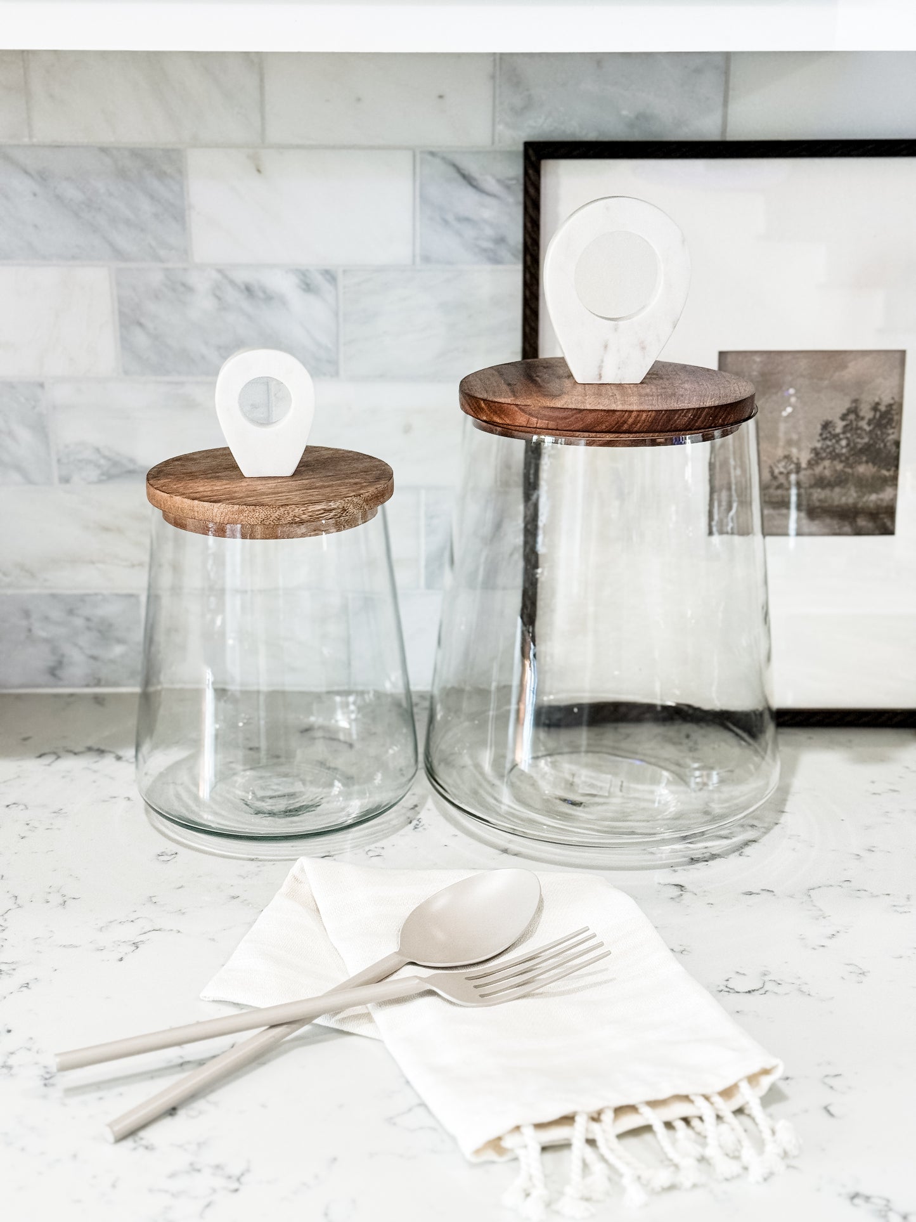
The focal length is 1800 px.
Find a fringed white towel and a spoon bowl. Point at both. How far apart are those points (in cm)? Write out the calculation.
Fringed white towel: at (534, 1039), depth ≈ 74.2 cm
Spoon bowl: at (470, 919), depth ≈ 80.5 cm
Difference in the image plane ≈ 4.6 cm
Depth difference = 80.5 − 74.2 = 6.3 cm
Distance = √(difference in the image plane² + depth difference²) = √(4.6² + 6.3²) = 7.8 cm
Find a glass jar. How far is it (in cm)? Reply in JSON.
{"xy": [606, 615], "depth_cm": 104.0}
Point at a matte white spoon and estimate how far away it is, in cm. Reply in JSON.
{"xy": [420, 943], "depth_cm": 79.0}
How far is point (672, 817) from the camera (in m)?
0.935
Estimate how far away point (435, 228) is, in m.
1.004
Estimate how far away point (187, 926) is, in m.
0.838
